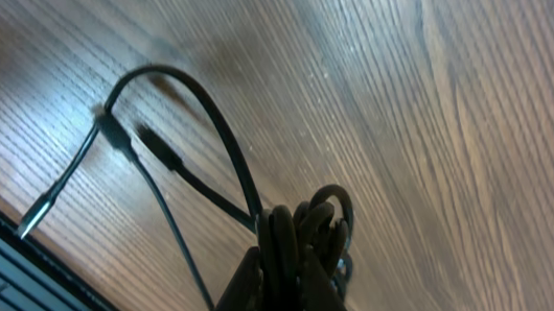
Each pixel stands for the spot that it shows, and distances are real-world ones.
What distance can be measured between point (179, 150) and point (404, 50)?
7.25 inches

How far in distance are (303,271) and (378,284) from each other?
0.998 feet

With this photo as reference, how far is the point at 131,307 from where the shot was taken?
13.60 inches

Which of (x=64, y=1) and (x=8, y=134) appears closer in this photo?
(x=64, y=1)

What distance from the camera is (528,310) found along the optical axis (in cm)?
37.8

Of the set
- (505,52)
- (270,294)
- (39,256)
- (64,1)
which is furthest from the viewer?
(39,256)

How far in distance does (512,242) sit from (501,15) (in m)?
0.224

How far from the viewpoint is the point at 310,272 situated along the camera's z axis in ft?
0.254

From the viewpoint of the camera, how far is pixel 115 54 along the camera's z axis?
232 mm

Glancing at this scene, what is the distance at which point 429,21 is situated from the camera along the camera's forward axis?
229 mm

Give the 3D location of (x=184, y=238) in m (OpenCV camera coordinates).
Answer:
(-0.083, 0.074, 0.309)

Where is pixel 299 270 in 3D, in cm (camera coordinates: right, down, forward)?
(0.5, 2.8, 8.2)

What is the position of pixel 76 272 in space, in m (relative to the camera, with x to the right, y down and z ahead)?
(-0.186, 0.109, 0.322)

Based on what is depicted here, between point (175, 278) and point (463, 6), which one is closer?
point (463, 6)

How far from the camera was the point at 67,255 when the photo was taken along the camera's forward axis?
311mm

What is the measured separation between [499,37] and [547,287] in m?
0.295

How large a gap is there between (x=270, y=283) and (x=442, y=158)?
0.804ft

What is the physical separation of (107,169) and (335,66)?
0.638 feet

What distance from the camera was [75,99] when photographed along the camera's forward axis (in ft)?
0.806

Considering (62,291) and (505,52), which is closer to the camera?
(505,52)

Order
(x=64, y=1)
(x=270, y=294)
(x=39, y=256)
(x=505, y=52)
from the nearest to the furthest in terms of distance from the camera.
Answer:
(x=270, y=294), (x=64, y=1), (x=505, y=52), (x=39, y=256)

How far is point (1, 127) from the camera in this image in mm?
254

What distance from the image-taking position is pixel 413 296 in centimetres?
35.8
